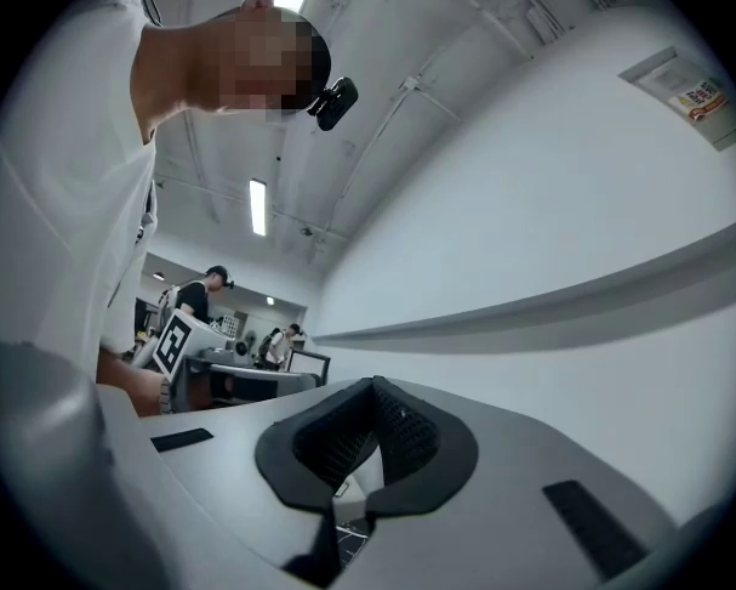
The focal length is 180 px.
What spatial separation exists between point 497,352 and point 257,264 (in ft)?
14.071

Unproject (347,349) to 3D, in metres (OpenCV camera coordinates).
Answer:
(-0.241, 0.633, 2.090)

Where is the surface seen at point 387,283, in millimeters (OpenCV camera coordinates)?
(145, -86, 1351)

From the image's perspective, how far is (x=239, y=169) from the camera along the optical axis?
208.0cm

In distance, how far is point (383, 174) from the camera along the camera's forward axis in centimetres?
185.5

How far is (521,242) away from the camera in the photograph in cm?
51.4

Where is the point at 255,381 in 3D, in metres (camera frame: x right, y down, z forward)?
(-0.091, 0.070, 0.127)

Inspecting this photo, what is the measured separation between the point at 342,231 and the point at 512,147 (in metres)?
2.601

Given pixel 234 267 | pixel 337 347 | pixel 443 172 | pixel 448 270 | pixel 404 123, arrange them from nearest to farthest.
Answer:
1. pixel 448 270
2. pixel 443 172
3. pixel 404 123
4. pixel 337 347
5. pixel 234 267

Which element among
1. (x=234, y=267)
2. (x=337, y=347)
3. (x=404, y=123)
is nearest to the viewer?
(x=404, y=123)

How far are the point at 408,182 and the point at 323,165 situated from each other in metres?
1.217

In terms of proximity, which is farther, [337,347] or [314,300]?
[314,300]

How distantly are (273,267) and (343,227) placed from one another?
6.662ft

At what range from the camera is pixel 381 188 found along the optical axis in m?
2.050

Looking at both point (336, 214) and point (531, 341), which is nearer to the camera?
point (531, 341)

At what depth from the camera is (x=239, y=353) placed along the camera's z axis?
18.7 cm

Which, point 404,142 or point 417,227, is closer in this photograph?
point 417,227

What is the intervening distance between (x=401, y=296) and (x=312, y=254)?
10.414ft

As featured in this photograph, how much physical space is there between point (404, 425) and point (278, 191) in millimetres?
3175

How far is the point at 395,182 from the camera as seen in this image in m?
1.947

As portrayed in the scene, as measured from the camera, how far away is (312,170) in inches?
82.07

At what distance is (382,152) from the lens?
1.602m

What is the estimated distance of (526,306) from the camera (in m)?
0.533
